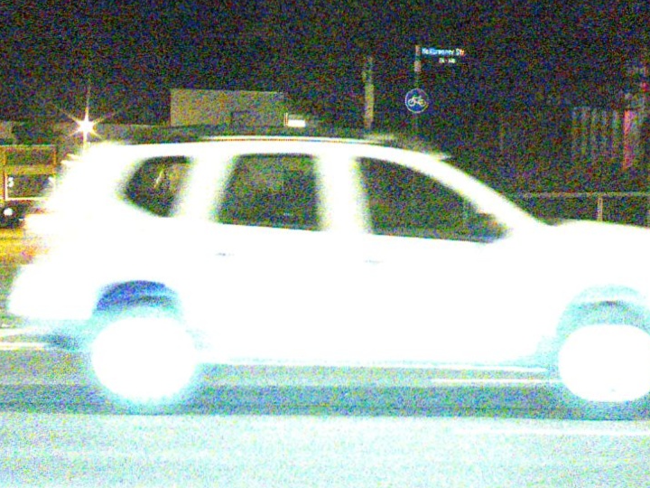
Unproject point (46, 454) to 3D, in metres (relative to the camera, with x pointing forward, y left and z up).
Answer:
(15.77, 1.42, -1.06)

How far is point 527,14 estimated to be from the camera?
189 feet

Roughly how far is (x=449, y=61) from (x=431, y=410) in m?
37.1

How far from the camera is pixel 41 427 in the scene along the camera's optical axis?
56.9 ft

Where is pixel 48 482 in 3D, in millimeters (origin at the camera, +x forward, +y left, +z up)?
(14440, 1289, -1102)

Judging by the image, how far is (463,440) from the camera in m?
16.7

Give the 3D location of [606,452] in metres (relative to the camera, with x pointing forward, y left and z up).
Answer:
(16.24, -1.47, -1.08)

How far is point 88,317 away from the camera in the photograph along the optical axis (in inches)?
704

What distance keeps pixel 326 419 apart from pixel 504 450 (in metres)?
1.84

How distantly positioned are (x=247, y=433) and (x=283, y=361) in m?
0.93

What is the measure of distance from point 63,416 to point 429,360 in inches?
84.1

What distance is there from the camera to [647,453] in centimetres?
1632

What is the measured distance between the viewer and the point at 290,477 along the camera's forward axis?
49.2ft

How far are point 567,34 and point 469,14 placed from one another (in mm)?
2022

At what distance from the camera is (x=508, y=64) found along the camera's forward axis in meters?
58.1

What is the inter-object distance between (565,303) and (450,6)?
40606 millimetres

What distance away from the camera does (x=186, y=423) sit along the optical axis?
17.5m

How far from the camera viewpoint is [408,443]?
1659 cm
